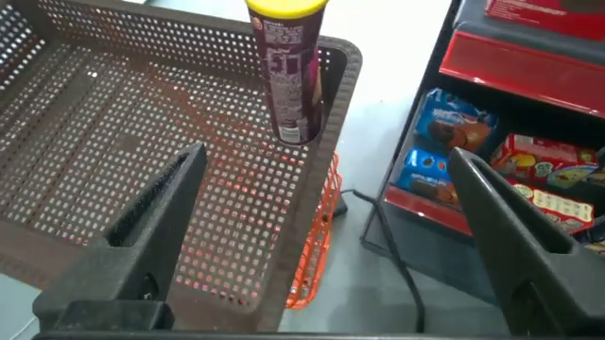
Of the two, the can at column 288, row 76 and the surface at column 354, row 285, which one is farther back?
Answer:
the surface at column 354, row 285
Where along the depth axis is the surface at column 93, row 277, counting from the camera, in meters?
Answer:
0.071 meters
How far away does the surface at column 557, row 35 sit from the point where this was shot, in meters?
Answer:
0.276 meters
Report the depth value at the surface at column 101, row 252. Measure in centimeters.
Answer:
7.7 centimeters
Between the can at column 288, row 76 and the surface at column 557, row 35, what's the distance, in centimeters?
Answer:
24.6 centimeters
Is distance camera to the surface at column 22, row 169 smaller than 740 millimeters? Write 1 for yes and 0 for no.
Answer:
1
